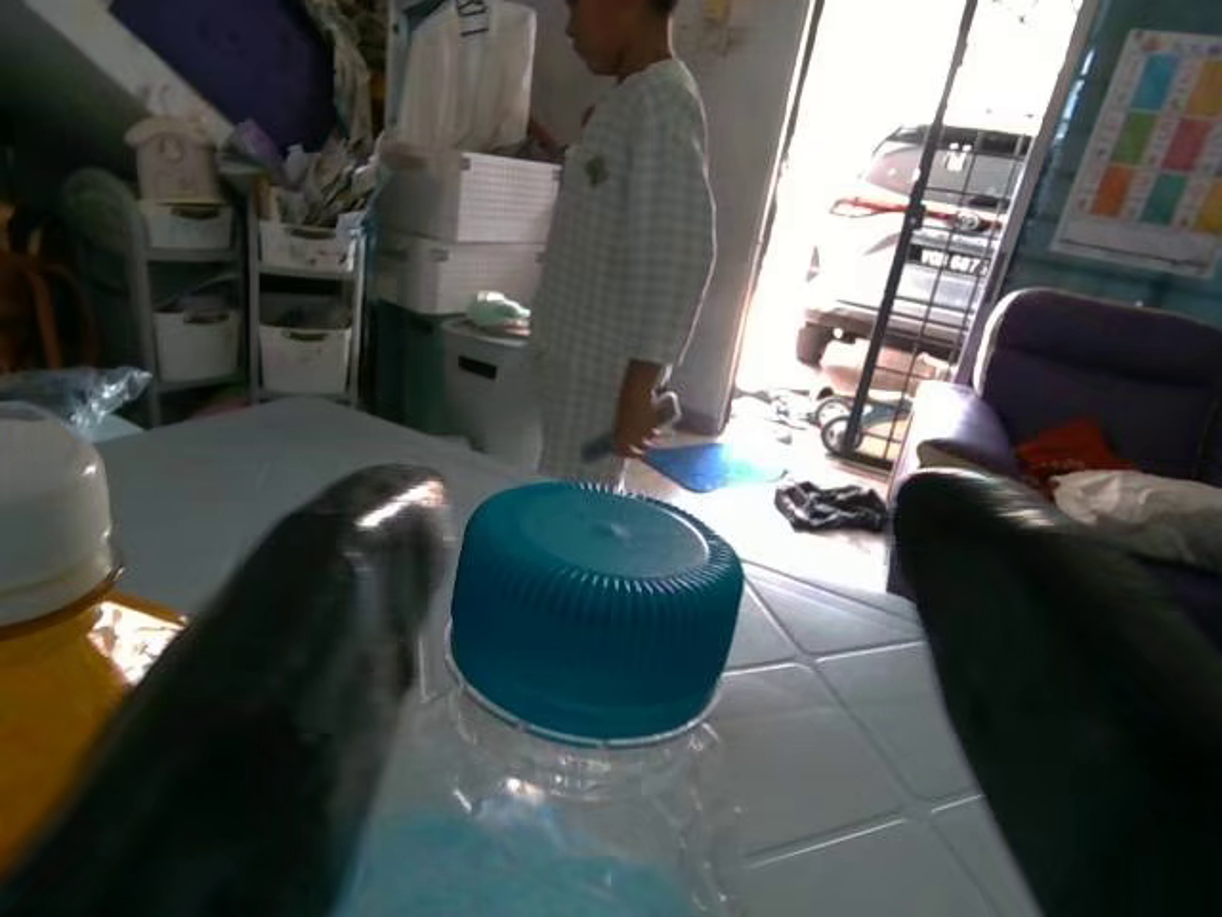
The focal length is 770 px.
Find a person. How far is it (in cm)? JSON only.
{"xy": [623, 247], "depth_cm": 103.7}
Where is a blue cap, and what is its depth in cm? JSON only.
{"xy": [594, 602], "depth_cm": 7.9}
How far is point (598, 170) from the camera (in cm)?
103.5
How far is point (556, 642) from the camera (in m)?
0.08
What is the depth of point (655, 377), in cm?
106.5
